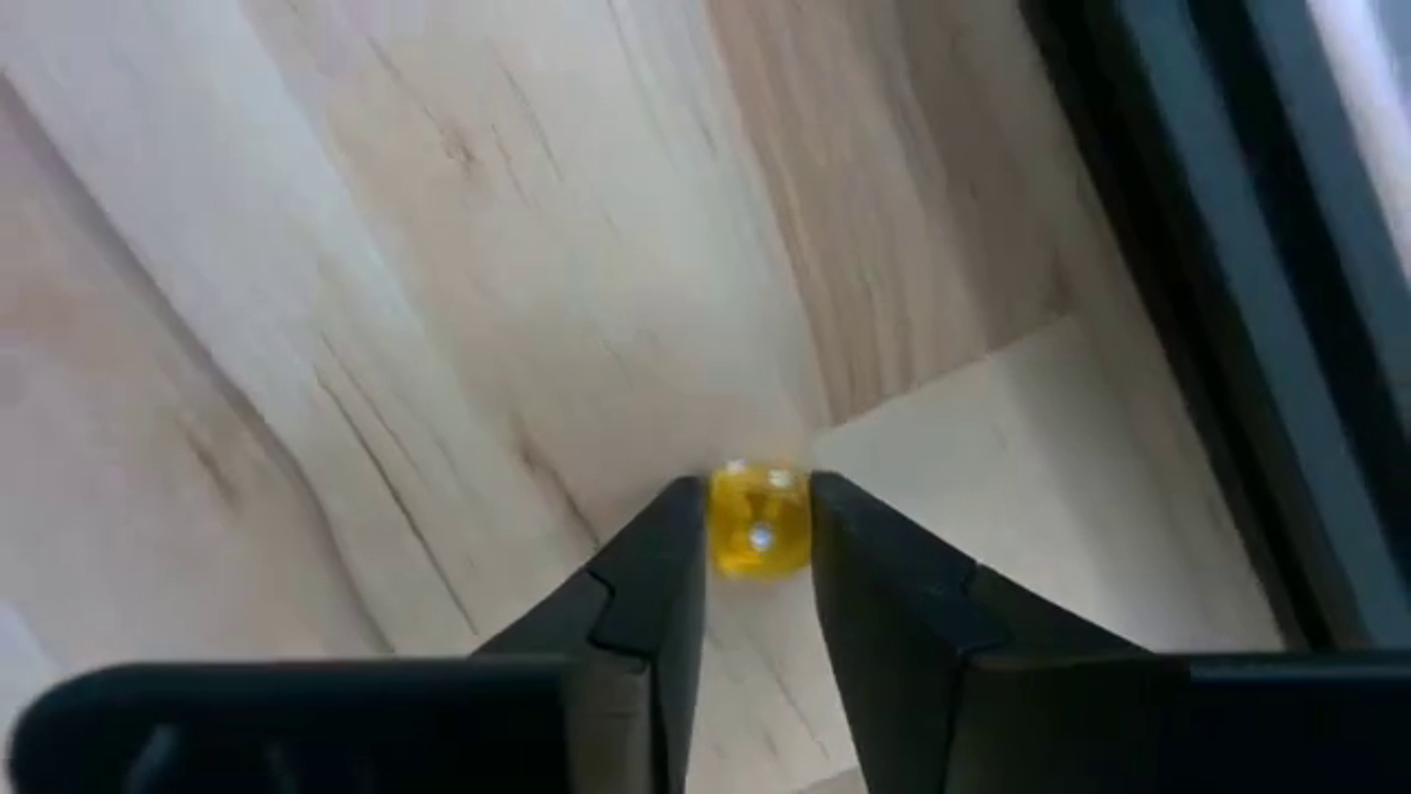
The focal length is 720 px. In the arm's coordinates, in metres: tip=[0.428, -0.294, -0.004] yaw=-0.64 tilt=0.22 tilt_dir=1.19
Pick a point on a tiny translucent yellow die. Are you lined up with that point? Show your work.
Tiny translucent yellow die: pixel (761, 510)
Spot straight below the gripper: (771, 512)
Gap right in the image ≈ -0.001 m
Gap up in the image ≈ 0.002 m
Image right, in the arm's axes = (cos(yaw), sin(yaw)) = (cos(-0.64), sin(-0.64)) = (0.802, -0.597)
Image up, in the arm's axes = (-sin(yaw), cos(yaw)) = (0.597, 0.802)
Move = gap right · image right + gap up · image up = -0.001 · (0.802, -0.597) + 0.002 · (0.597, 0.802) = (0.000, 0.002) m
New position = tip + move = (0.428, -0.294) + (0.000, 0.002) = (0.428, -0.292) m
Length of the move = √(0.000² + 0.002²) = 0.002 m
Lined up (within 0.02 m)? 0.002 < 0.02, so yes
